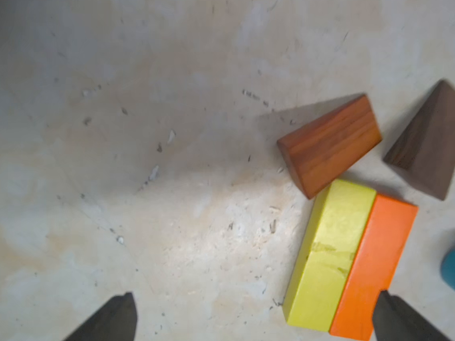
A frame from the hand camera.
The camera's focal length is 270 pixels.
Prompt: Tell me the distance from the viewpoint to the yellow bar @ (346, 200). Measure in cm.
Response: 15.1 cm.

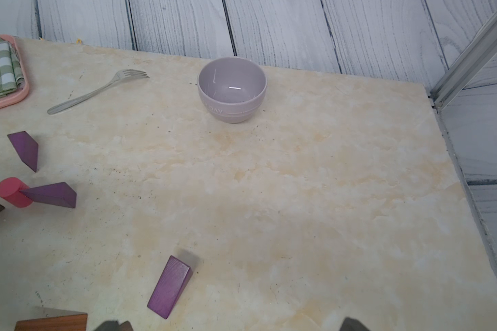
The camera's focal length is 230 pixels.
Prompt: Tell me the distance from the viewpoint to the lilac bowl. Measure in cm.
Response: 40.7 cm.

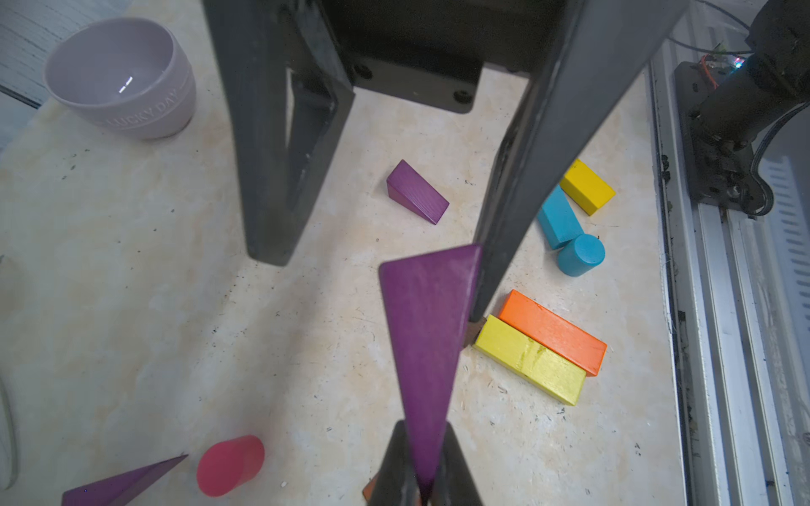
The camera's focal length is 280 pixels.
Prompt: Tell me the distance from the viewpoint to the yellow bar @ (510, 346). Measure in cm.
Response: 23.1 cm.

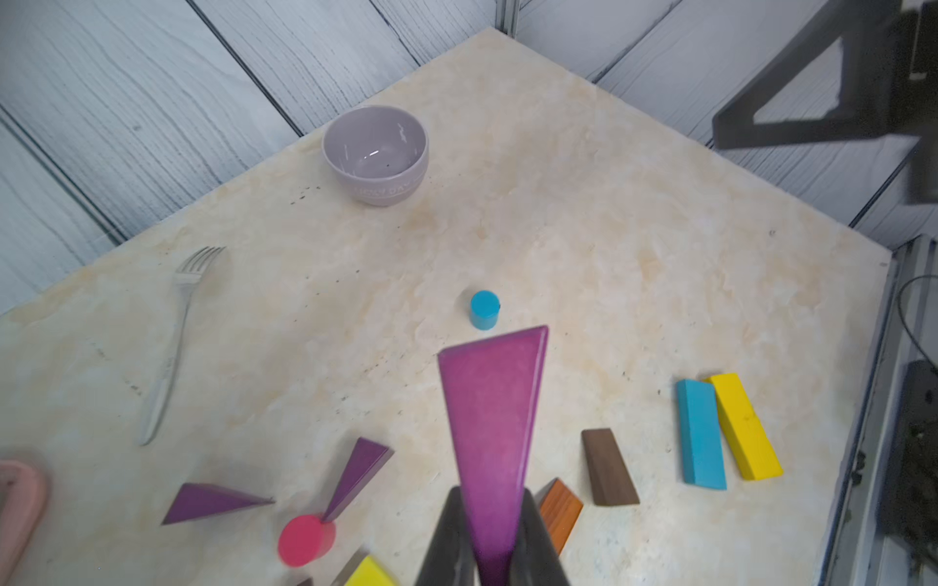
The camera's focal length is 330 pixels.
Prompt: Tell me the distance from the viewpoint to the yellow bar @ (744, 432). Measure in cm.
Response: 30.3 cm.

